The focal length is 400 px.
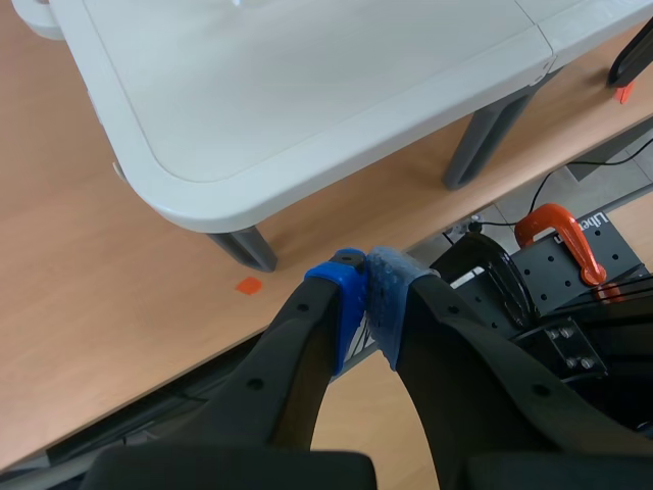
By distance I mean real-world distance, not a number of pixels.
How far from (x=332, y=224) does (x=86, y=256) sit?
284mm

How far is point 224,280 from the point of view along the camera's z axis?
0.445m

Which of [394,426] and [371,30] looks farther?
[394,426]

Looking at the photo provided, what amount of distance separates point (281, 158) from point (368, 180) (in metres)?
0.244

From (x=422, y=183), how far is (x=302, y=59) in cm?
25.1

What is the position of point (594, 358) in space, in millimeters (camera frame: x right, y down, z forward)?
(227, 91, 341)

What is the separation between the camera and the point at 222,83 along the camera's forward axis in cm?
24.8

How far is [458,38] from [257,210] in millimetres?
168

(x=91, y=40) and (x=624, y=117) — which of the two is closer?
(x=91, y=40)

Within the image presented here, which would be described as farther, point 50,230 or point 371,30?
point 50,230

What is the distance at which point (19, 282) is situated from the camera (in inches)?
17.68

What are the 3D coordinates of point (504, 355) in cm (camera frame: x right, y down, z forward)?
(3.3, 1.9, 7.5)

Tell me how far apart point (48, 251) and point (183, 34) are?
33.6 centimetres

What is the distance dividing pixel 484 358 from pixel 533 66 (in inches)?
9.72

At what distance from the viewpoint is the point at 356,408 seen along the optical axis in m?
0.402

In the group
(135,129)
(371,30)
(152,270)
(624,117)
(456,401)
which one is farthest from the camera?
(624,117)

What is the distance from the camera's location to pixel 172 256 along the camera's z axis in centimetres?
45.3

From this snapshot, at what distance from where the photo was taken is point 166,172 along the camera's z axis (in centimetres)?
23.3

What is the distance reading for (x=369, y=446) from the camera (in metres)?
0.395

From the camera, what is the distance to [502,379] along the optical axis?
6.9cm

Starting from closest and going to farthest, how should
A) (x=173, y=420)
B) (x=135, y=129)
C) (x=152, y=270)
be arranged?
(x=135, y=129) → (x=152, y=270) → (x=173, y=420)

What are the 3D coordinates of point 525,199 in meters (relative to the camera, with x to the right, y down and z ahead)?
(0.602, -0.163, 1.227)

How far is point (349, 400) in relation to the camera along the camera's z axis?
40.4 centimetres
